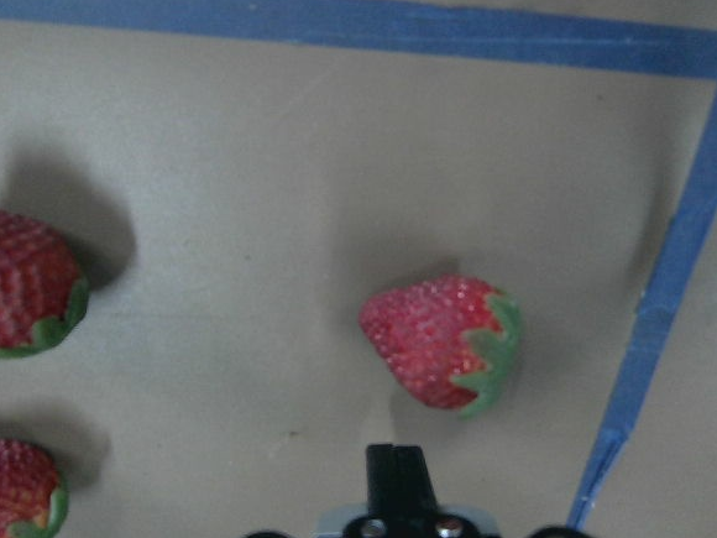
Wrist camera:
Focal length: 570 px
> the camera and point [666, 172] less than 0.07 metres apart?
No
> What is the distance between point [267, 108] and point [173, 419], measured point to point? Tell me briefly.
Close to 0.090 metres.
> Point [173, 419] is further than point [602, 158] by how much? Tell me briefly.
About 0.027 metres.
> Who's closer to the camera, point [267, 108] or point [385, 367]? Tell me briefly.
Pretty sure it's point [267, 108].
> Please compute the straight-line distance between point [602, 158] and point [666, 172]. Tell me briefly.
Somewhere around 0.016 metres.
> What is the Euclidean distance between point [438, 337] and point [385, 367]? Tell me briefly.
I'd say 0.029 metres.
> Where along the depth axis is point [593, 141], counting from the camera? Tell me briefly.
Roughly 0.130 metres from the viewpoint.
